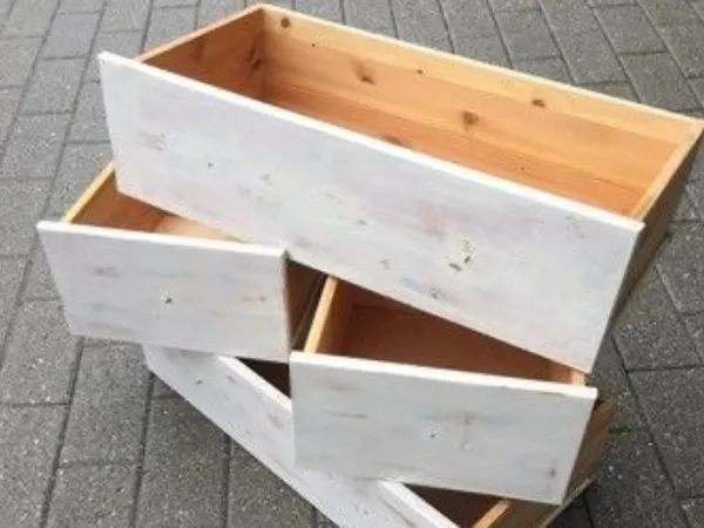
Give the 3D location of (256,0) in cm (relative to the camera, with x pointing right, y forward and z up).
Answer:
(-27, 269, 75)

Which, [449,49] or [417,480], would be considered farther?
[449,49]

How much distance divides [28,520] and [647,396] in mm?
1009

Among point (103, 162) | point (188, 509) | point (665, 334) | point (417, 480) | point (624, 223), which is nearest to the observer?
point (624, 223)

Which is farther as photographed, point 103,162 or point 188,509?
point 103,162

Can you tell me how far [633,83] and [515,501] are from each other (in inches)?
53.7

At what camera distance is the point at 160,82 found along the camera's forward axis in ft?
4.01

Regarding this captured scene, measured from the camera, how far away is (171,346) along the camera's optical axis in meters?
1.38

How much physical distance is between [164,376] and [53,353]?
0.78 feet

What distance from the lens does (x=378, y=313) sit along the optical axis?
1516 millimetres

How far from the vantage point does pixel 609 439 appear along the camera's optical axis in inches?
59.7

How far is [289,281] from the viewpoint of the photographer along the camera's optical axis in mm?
1343

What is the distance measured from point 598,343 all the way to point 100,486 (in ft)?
2.66

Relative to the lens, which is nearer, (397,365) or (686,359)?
(397,365)

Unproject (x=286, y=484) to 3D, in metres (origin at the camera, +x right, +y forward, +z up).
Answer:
(-0.10, 1.46, -0.34)

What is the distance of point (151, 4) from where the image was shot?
260 cm

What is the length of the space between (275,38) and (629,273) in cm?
72

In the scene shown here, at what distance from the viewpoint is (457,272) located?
1143 millimetres

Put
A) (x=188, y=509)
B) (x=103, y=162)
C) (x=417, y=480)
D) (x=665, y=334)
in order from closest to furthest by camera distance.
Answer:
(x=417, y=480), (x=188, y=509), (x=665, y=334), (x=103, y=162)

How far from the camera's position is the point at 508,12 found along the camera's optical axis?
2.53 meters

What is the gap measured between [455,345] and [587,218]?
489mm

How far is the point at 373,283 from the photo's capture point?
4.04 ft

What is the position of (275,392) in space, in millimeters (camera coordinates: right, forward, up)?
(-106, 1299, -177)
